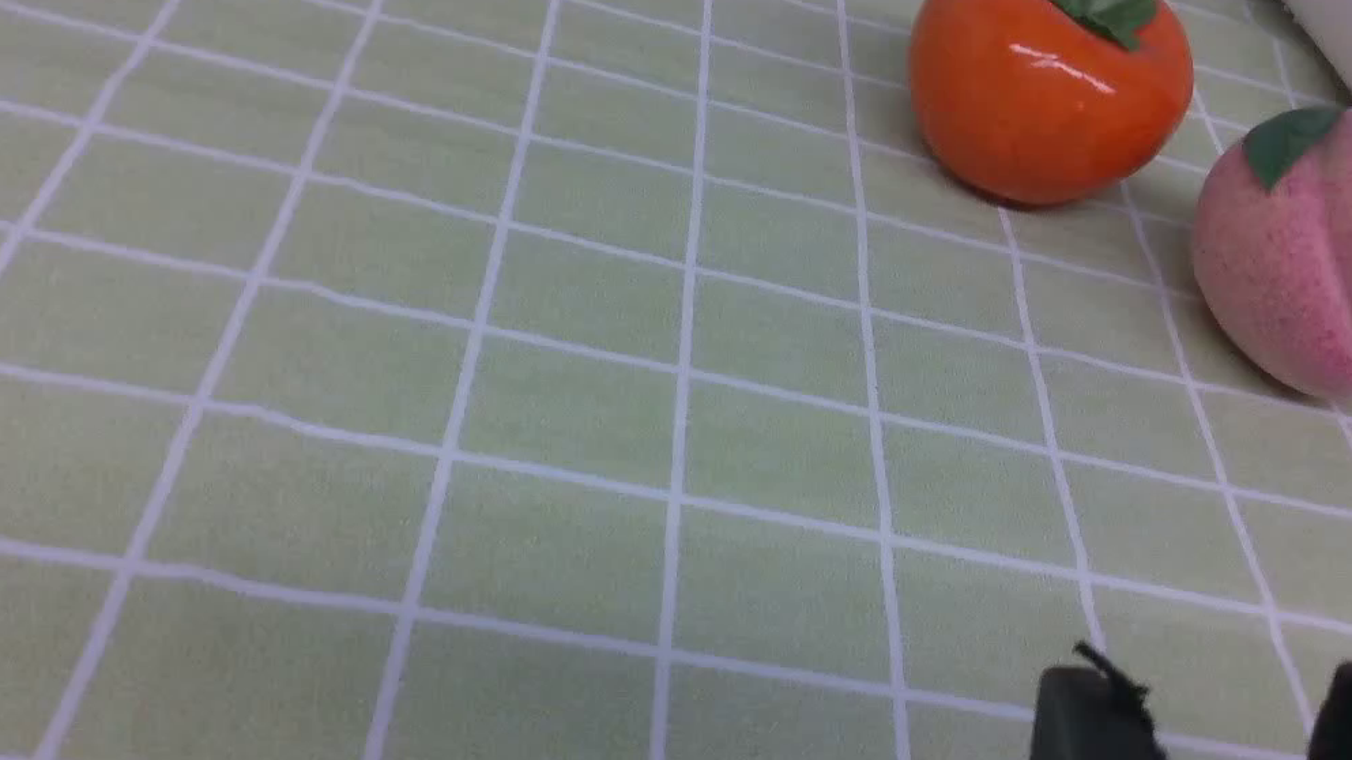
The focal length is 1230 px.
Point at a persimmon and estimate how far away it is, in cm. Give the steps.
Pixel: (1046, 74)
Endpoints: (908, 74), (1193, 74)
Size in pixels = 1193 − 908 = 285 px
Physical size ≈ 8.0 cm
Depth = focal length × physical size / size in pixels = 1230 × 8.0 / 285 = 34.5 cm
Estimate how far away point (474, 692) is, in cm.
20.6
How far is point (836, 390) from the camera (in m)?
0.287
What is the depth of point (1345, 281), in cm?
31.1
